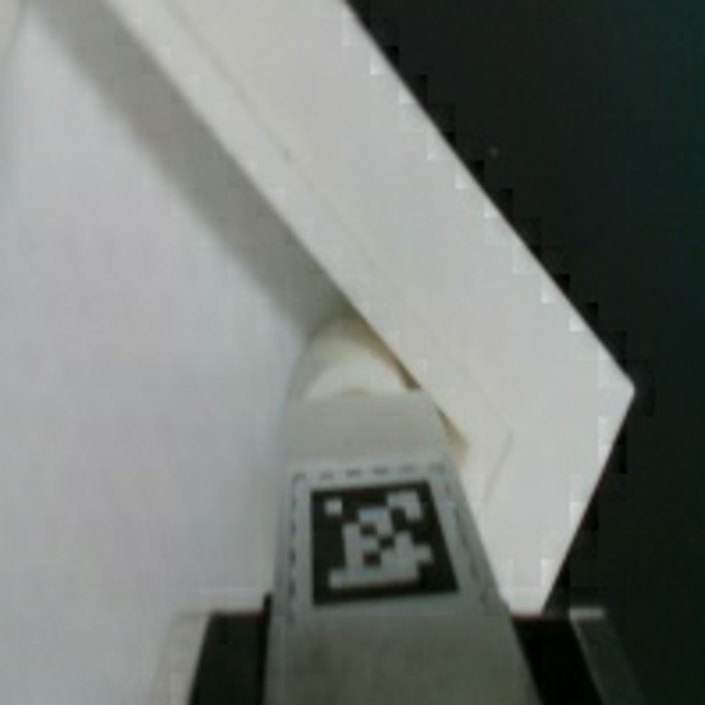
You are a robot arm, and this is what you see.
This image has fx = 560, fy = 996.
Input: How far back from the lens is the leg at (350, 361)?
(A) 0.128m (B) 0.067m
Output: (A)
Input: Give the 3D distance separating the spot at pixel (258, 311) and the spot at pixel (279, 30).
(A) 0.023m (B) 0.047m
Output: (B)
Input: Find the distance between the spot at pixel (649, 115) and the camera.
(A) 0.586m (B) 0.150m (C) 0.296m
Output: (B)
Input: Depth reading at the spot at pixel (699, 208)?
(A) 0.045m (B) 0.153m (C) 0.083m (D) 0.024m
Output: (B)
Input: Say the depth of the spot at pixel (258, 311).
(A) 0.148m (B) 0.076m (C) 0.039m
Output: (A)
Input: Compute the depth of the spot at pixel (279, 30) in camera coordinates.
(A) 0.115m (B) 0.213m
Output: (A)
Input: In terms of depth, which comes first from the camera: the spot at pixel (446, 218) or the spot at pixel (653, 26)?
(A) the spot at pixel (653, 26) (B) the spot at pixel (446, 218)
Output: (B)
